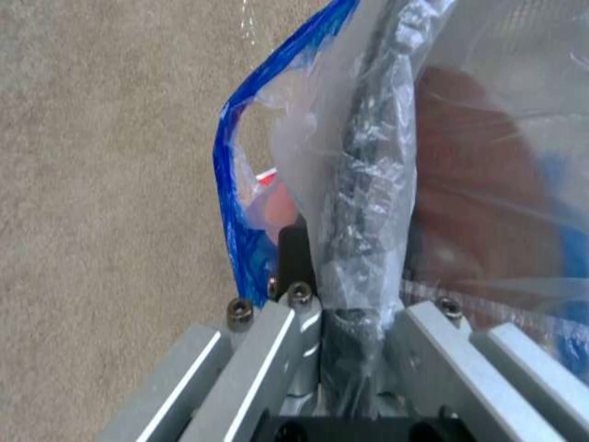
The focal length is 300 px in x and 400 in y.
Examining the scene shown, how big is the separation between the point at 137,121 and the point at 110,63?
0.208 feet

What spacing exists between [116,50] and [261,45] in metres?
0.19

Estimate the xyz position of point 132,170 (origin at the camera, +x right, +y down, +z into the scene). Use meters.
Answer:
(-0.200, -0.044, 0.370)

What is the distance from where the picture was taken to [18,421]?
1.033 ft

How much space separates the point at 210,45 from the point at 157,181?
159 millimetres

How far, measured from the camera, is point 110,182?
1.185ft

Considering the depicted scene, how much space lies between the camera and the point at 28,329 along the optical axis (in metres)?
0.33

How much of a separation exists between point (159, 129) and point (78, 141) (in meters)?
0.09

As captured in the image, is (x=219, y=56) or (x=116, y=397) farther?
(x=219, y=56)

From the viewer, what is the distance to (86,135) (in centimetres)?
35.8

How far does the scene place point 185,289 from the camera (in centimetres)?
37.6

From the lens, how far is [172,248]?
0.38 meters

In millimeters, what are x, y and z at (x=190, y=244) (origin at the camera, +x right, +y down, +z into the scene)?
(-133, 25, 383)

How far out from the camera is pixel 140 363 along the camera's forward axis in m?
0.35

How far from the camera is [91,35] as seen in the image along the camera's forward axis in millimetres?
368

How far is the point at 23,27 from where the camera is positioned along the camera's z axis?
1.141ft

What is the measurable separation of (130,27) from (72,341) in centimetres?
29.5

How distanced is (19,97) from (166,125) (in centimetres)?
15.7

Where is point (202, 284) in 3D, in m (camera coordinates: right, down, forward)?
(-0.117, 0.064, 0.383)

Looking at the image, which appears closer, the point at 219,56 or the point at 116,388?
the point at 116,388
